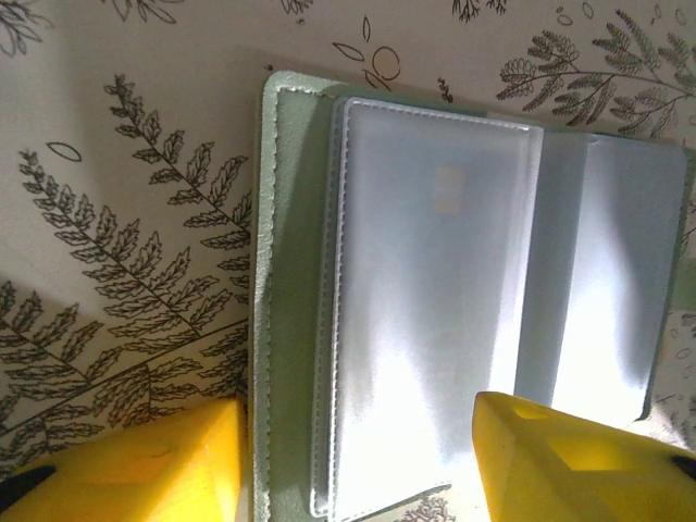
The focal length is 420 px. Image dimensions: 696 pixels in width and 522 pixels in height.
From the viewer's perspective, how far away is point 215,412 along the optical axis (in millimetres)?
83

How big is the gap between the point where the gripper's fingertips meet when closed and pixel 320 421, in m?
0.009

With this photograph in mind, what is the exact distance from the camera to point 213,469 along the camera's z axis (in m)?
0.07

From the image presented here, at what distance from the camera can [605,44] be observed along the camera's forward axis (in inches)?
5.07

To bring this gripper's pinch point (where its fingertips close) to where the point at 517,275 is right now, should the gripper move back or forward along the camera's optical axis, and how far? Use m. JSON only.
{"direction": "forward", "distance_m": 0.022}

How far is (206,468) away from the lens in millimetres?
70

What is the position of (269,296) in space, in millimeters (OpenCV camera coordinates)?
(-17, 7, 87)

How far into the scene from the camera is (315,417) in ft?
0.31

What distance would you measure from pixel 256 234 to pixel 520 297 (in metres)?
0.08

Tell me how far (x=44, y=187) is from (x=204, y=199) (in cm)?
2.7

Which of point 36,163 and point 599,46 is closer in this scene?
point 36,163

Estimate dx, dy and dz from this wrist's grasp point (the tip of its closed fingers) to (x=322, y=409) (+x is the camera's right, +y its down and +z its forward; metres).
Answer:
(-0.008, -0.001, 0.000)

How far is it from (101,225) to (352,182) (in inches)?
1.89

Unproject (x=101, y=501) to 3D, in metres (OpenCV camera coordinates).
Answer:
(-0.035, 0.034, 0.059)

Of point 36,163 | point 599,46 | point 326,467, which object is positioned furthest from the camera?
point 599,46

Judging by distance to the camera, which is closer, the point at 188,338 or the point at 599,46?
the point at 188,338

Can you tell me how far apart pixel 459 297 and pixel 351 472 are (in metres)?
0.05

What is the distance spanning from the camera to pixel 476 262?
4.17 inches

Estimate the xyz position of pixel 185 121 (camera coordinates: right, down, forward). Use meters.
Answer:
(-0.032, -0.027, 0.081)

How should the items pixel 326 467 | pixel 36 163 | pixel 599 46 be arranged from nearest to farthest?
pixel 36 163 → pixel 326 467 → pixel 599 46

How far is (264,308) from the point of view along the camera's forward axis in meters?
0.09

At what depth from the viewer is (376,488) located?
103mm

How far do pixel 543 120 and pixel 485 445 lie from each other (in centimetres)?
9.2

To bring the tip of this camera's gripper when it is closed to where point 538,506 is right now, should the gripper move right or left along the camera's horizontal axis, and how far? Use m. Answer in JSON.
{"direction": "right", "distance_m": 0.025}

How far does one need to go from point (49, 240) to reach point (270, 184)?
4.0 cm

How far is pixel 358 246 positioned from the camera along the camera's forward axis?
0.292 ft

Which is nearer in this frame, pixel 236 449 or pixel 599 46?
pixel 236 449
